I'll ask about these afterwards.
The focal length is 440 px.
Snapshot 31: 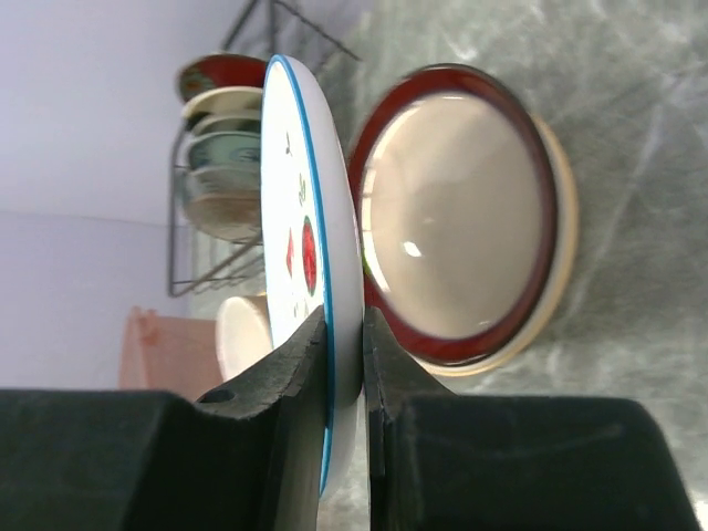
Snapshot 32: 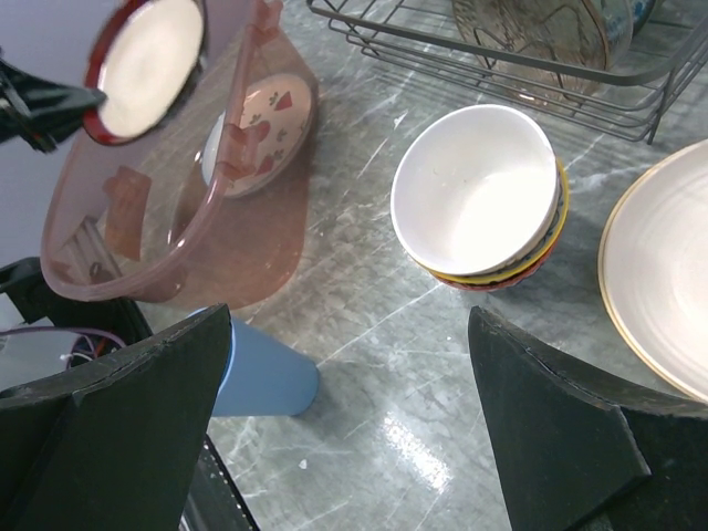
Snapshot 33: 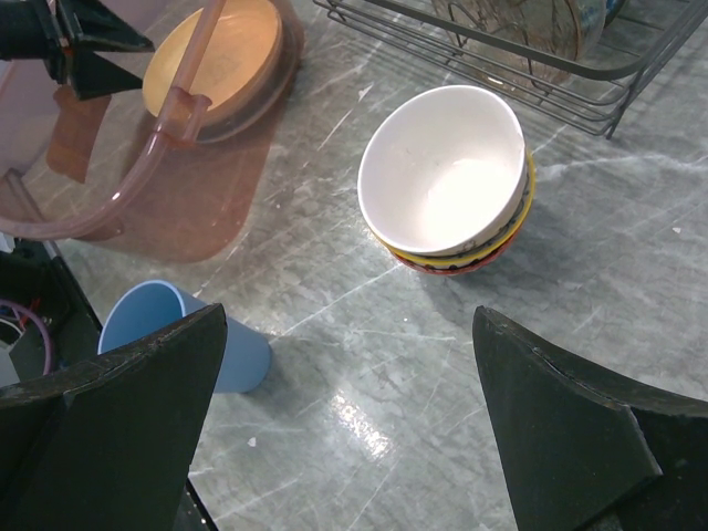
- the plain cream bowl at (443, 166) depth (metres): 0.340
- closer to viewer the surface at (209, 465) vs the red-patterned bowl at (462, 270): red-patterned bowl at (462, 270)
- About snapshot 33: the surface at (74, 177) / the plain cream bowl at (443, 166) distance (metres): 0.510
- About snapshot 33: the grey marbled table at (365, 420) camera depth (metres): 0.365
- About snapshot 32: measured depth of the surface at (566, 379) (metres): 0.083
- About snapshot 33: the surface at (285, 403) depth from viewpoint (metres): 0.400
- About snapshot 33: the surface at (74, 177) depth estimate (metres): 0.578
